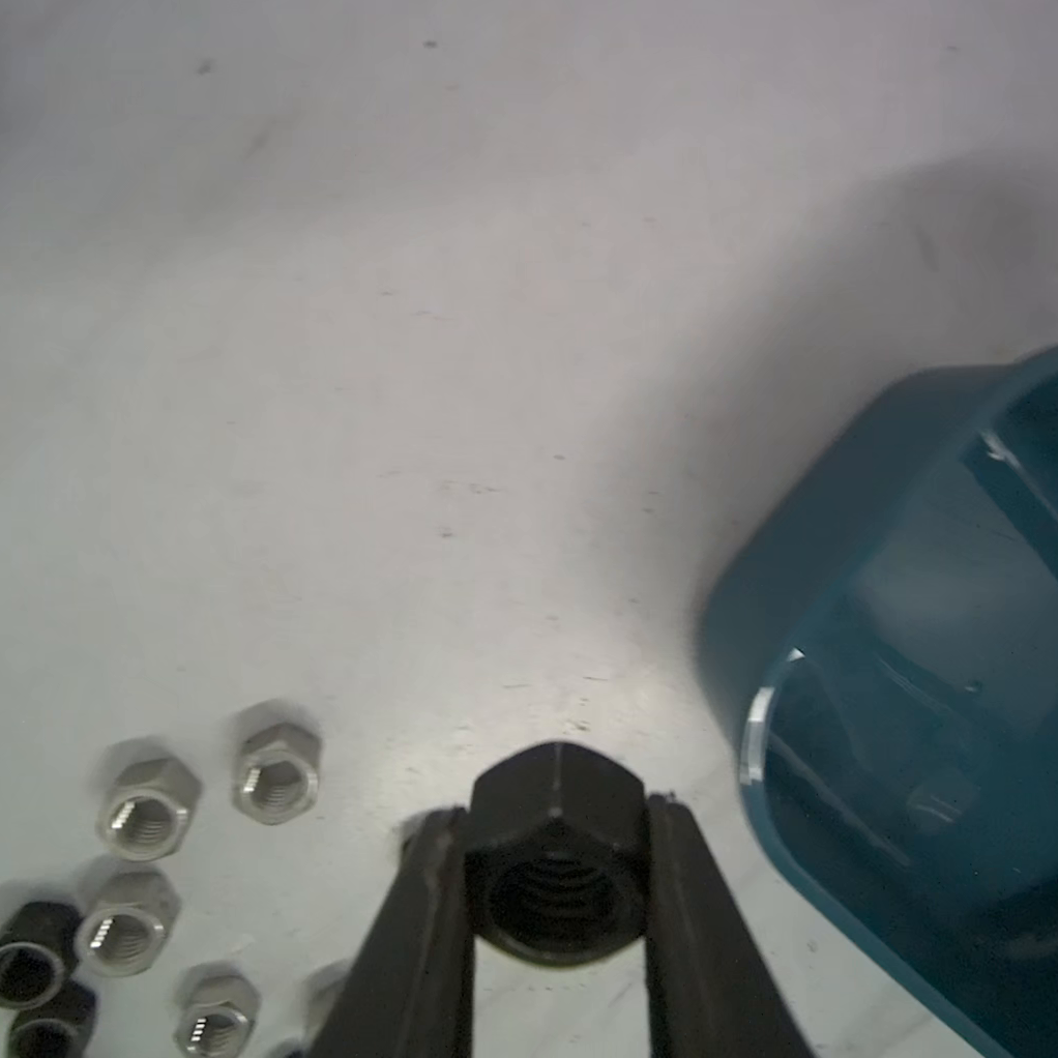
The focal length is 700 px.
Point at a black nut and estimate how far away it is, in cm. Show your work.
Position in the image: (559, 805)
Endpoints: (467, 854), (645, 854)
Size in pixels = 645 - 467 = 178 px
Actual size ≈ 2.1 cm
Depth = focal length · actual size / size in pixels = 700 · 2.1 / 178 = 8.3 cm
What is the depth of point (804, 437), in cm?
23.4
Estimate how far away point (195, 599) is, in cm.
20.8
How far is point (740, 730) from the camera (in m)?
0.176
